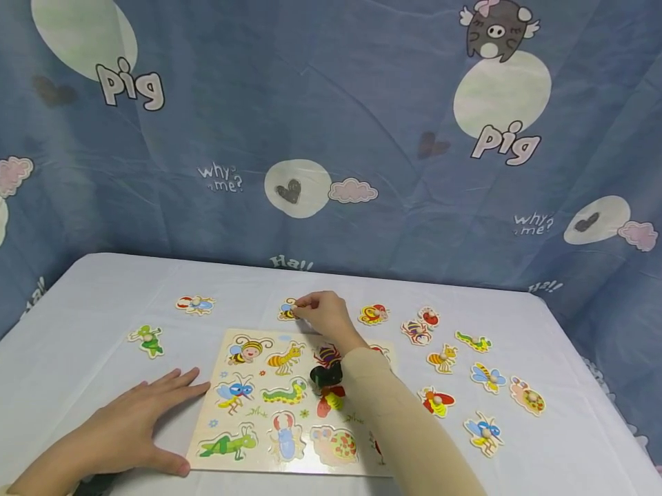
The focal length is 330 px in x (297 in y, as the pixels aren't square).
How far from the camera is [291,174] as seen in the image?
58.3cm

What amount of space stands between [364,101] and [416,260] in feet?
1.27

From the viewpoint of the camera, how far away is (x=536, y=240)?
0.68m

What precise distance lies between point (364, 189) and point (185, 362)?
447 millimetres

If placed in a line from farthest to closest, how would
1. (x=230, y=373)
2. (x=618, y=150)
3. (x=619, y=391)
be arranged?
(x=619, y=391), (x=618, y=150), (x=230, y=373)

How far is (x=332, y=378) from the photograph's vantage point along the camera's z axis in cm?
52.3

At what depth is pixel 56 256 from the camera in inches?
25.61

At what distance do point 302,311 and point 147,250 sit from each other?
388mm

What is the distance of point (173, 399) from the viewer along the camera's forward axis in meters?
0.44

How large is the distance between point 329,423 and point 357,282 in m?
0.33

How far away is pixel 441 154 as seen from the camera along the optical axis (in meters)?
0.58

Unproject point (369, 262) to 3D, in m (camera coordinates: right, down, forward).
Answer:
(0.087, 0.035, 0.751)

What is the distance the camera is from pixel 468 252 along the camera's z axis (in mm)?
711

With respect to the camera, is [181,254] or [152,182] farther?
[181,254]

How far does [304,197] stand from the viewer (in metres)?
0.62

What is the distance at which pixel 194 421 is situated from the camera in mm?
457

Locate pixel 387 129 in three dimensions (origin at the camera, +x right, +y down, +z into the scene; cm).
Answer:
(9.4, -21.8, 55.0)

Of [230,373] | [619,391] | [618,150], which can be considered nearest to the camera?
[230,373]

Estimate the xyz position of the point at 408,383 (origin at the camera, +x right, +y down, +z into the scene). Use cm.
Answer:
(12.9, 24.9, 55.0)

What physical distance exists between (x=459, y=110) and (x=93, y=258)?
763mm

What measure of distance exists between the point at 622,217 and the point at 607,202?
0.06 meters

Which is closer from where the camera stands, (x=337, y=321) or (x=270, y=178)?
(x=337, y=321)

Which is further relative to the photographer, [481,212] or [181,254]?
[181,254]
